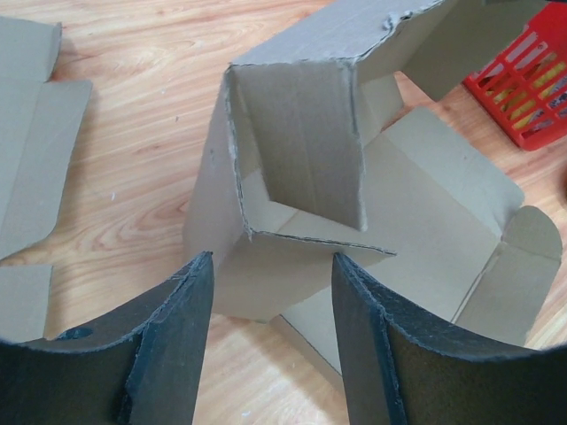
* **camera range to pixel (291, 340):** 0.318 m
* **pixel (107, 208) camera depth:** 0.323 m
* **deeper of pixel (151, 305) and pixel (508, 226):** pixel (508, 226)
